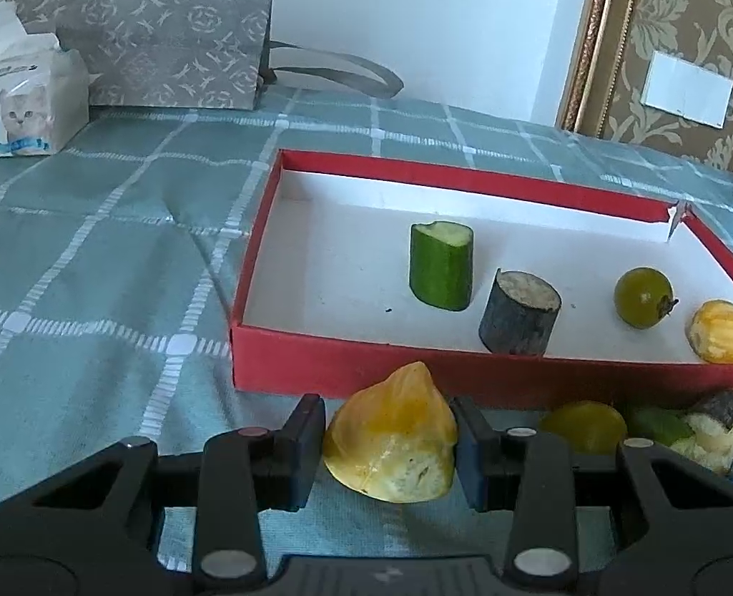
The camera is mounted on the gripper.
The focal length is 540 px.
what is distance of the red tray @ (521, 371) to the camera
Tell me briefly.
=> Roughly 204mm from the viewpoint.
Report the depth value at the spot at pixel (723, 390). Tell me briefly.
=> Around 208mm.
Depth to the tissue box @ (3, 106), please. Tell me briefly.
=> Roughly 333mm from the viewpoint.
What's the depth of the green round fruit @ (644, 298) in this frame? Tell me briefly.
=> Roughly 273mm from the viewpoint.
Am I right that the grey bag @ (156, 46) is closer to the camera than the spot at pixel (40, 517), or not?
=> no
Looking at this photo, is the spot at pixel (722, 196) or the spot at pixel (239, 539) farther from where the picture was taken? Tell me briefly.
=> The spot at pixel (722, 196), by depth.
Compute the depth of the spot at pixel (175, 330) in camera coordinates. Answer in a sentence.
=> The camera is 234mm from the spot at pixel (175, 330).
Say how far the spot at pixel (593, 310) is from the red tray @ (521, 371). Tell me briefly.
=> Somewhere around 119mm.
